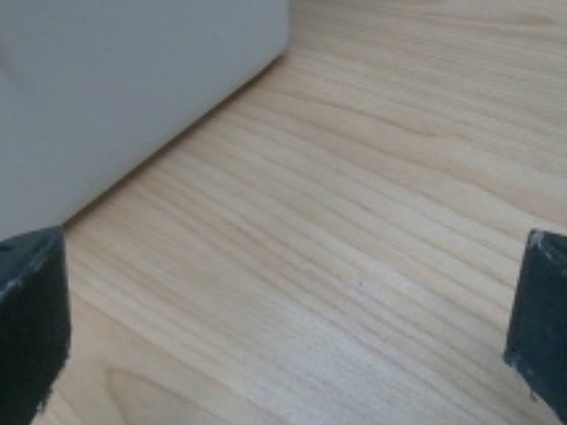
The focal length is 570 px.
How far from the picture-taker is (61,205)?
168mm

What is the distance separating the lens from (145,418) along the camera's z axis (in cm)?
12.9

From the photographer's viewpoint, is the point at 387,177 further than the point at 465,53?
No

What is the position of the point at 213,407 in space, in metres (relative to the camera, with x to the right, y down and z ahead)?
(-0.016, 0.046, 0.130)

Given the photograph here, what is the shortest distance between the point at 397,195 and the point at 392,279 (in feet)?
0.11

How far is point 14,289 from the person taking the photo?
0.07 metres

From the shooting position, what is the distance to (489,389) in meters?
0.13

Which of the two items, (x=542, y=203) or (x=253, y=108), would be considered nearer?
(x=542, y=203)

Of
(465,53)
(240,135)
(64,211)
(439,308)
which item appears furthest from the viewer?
(465,53)

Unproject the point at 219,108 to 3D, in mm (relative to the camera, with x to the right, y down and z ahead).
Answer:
(-25, -40, 221)

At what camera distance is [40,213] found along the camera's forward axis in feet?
0.53

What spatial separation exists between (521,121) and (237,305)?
0.12 meters

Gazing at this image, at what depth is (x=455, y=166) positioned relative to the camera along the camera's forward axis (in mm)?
187

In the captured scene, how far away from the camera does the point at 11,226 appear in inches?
6.14

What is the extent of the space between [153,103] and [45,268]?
4.36 inches

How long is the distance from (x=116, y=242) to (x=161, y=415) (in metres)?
0.06

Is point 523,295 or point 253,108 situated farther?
point 253,108

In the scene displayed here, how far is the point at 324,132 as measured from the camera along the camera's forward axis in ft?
0.67

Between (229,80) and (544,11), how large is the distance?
0.14m

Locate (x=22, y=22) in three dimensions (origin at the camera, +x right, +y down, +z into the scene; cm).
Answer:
(-6.5, -4.7, 13.8)

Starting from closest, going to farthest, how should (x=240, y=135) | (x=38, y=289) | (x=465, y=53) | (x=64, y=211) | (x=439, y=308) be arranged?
(x=38, y=289) < (x=439, y=308) < (x=64, y=211) < (x=240, y=135) < (x=465, y=53)

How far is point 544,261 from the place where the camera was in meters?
0.09

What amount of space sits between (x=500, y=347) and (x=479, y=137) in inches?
3.26
